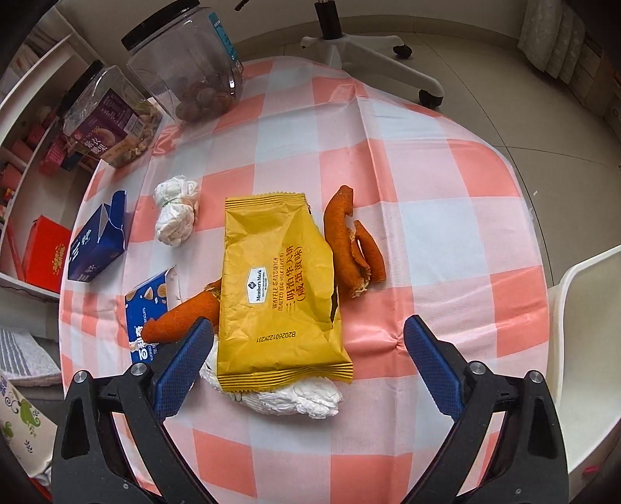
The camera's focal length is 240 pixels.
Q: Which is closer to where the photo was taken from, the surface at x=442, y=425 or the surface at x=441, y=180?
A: the surface at x=442, y=425
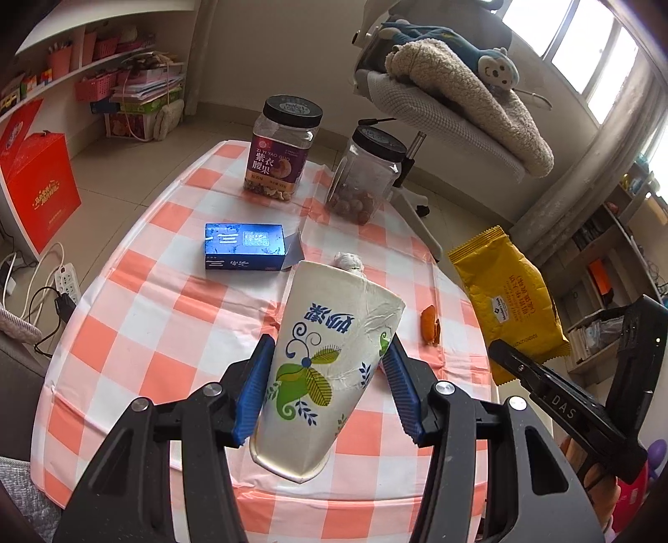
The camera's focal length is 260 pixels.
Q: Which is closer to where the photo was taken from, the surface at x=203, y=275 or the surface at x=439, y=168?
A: the surface at x=203, y=275
